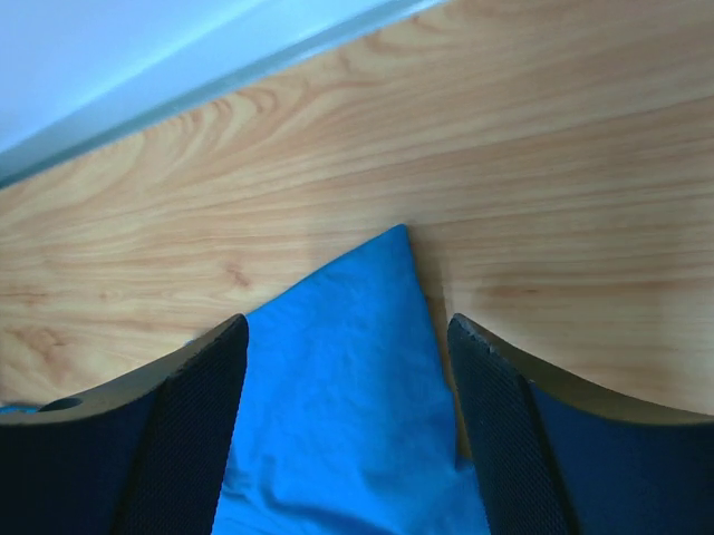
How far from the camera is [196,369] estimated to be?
98 mm

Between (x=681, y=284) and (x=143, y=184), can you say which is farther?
(x=143, y=184)

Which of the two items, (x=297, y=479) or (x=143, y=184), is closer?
(x=297, y=479)

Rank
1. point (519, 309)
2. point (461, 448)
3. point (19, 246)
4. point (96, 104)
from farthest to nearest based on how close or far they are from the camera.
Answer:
point (19, 246) > point (96, 104) > point (461, 448) > point (519, 309)

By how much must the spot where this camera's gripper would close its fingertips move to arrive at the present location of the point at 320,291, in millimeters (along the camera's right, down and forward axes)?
(-13, -9, 43)

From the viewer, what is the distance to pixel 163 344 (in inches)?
10.90

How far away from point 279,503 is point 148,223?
17.9 cm

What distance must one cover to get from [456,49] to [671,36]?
0.058 metres

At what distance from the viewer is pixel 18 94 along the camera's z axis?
262 mm

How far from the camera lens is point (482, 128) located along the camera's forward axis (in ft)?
0.466

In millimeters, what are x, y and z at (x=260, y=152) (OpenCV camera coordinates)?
(-42, -52, 198)

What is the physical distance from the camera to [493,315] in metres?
0.153

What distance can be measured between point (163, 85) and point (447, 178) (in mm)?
170

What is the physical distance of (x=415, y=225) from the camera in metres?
0.163

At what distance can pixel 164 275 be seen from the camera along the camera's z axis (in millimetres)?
261

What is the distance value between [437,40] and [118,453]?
0.146 meters

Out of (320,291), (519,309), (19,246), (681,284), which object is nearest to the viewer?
(681,284)

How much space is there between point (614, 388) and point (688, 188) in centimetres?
6.4

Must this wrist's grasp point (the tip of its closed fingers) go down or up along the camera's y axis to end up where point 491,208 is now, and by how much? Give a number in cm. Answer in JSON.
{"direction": "up", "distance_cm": 3.9}

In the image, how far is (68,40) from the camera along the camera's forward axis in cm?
20.5

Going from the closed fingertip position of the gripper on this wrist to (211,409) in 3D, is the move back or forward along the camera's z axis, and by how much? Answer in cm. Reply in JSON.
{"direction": "back", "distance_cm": 4.1}

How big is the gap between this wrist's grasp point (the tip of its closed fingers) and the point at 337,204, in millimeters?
56

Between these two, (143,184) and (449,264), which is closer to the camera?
(449,264)

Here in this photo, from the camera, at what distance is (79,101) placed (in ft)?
0.878

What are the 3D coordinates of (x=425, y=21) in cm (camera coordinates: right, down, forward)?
(2.5, -8.3, 14.5)

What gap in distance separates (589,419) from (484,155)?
101 mm

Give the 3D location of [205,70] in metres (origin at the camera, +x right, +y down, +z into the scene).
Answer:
(-0.072, -0.096, 0.211)
